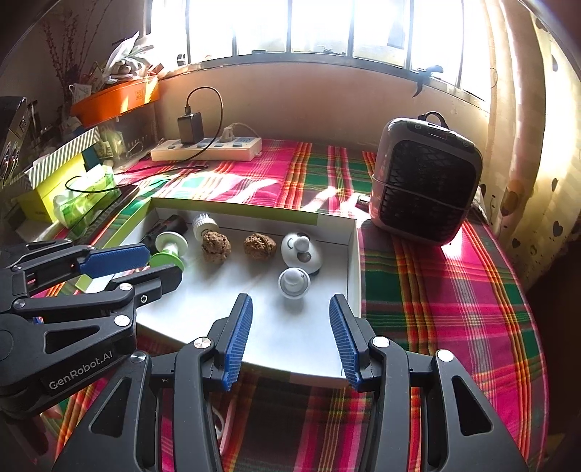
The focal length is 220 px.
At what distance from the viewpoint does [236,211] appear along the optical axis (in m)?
0.225

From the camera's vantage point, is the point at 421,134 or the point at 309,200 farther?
the point at 309,200

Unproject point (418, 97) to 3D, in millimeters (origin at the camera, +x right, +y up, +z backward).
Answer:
(293, 332, -363)

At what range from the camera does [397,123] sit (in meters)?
0.177

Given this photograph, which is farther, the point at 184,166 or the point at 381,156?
the point at 184,166

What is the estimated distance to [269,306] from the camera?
17.6 cm

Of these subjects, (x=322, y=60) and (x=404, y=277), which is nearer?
(x=404, y=277)

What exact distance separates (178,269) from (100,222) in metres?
0.236

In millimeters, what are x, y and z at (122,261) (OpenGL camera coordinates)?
(-117, -13, -124)

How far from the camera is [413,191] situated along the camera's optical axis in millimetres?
195

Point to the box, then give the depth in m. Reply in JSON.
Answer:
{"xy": [291, 349], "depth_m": 0.149}

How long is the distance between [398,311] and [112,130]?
66.4 centimetres

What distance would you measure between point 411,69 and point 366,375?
573 mm

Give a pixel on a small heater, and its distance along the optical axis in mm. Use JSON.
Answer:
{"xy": [424, 182], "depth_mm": 184}

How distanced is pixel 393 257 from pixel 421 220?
0.167 ft

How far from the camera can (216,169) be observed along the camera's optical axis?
1.177 feet

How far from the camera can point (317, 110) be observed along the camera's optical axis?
448 millimetres

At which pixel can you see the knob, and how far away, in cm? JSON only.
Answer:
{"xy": [294, 282], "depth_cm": 16.7}

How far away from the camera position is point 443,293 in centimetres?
18.3

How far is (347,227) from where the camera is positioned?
0.696 ft
